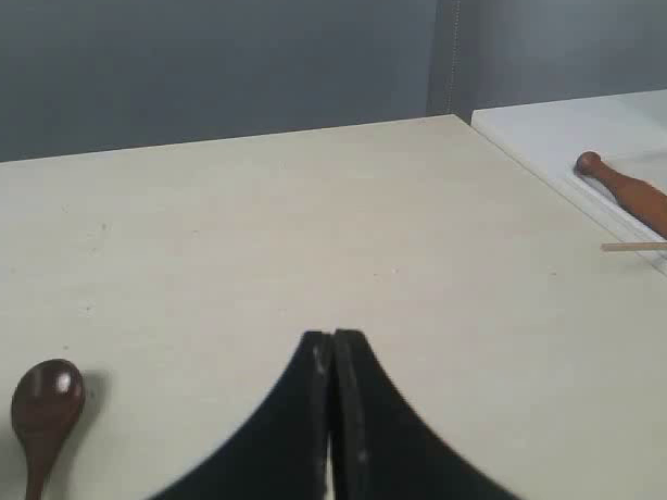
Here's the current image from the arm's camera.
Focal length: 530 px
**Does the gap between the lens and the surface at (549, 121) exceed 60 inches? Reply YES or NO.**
NO.

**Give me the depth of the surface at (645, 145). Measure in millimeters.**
Approx. 621 millimeters.

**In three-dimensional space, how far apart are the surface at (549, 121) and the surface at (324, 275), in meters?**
Approx. 0.419 meters.

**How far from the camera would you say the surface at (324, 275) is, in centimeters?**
Approx. 43.8 centimeters.

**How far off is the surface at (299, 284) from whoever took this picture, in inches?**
Approx. 16.9 inches.

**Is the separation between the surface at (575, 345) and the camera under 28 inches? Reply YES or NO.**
YES.

